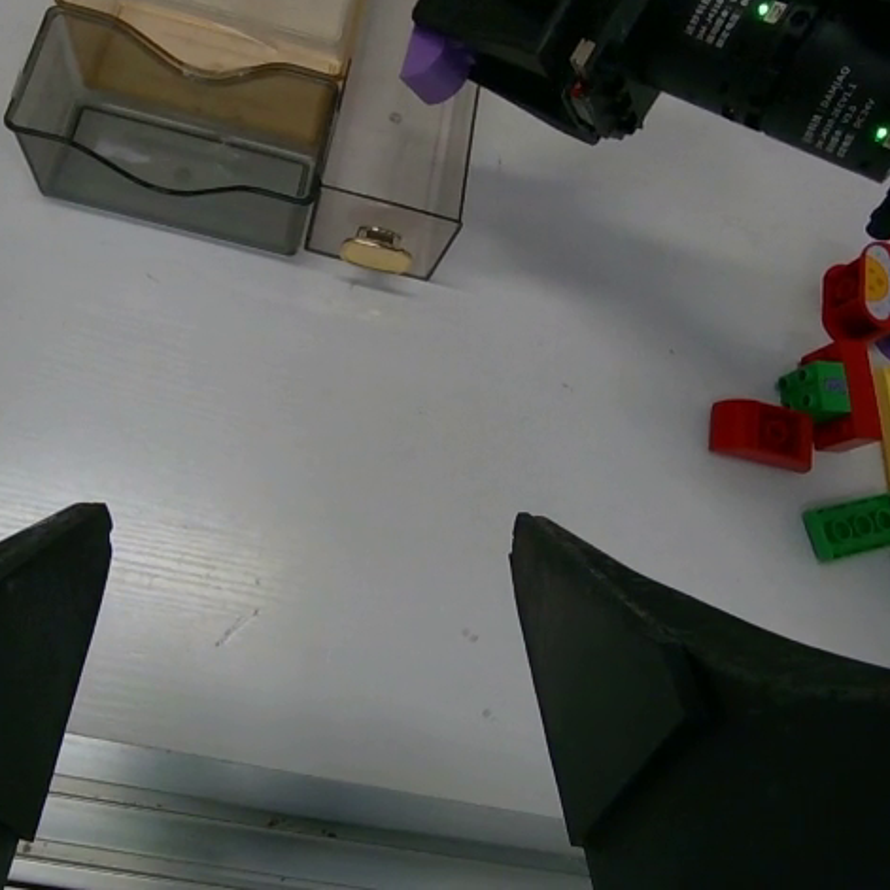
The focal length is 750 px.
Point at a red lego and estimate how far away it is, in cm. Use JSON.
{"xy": [754, 431], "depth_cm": 43.2}
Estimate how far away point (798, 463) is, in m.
0.439
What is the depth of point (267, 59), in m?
0.478
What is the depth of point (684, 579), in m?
0.427
